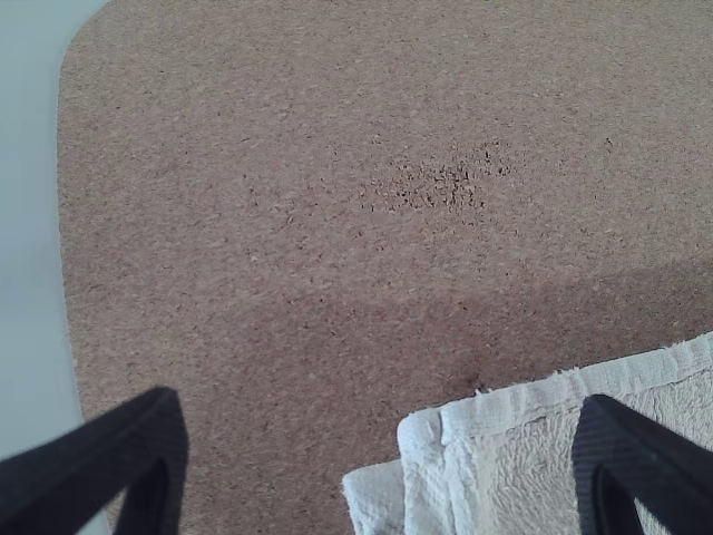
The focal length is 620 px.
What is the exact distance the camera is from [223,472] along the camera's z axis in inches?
6.52

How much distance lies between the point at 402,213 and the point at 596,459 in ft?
0.382

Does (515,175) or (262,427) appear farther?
(515,175)

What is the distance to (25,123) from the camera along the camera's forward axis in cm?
19.0

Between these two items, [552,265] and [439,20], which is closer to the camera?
[552,265]

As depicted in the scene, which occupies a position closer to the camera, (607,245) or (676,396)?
(676,396)

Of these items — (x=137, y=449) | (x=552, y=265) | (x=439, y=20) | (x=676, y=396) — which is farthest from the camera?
(x=439, y=20)

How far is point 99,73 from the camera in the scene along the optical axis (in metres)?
0.195

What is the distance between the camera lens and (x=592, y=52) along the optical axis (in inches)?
8.34

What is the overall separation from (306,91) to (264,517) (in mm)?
136

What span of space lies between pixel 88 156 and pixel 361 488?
141 mm

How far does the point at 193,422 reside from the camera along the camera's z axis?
6.63 inches

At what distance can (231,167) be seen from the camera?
7.43 inches

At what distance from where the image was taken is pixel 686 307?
0.189 meters

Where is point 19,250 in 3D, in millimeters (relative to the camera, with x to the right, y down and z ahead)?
(-127, -10, 178)

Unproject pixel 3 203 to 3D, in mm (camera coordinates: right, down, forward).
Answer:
(-139, -27, 182)

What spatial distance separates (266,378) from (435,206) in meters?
0.073

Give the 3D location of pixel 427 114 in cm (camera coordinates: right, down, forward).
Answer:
(1.4, -5.4, 19.8)

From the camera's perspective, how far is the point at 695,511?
0.193 ft

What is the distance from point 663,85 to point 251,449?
20.1cm

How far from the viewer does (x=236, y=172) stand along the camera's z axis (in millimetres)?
188

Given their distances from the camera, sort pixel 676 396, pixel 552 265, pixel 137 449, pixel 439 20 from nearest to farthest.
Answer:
1. pixel 137 449
2. pixel 676 396
3. pixel 552 265
4. pixel 439 20

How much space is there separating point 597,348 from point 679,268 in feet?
0.147
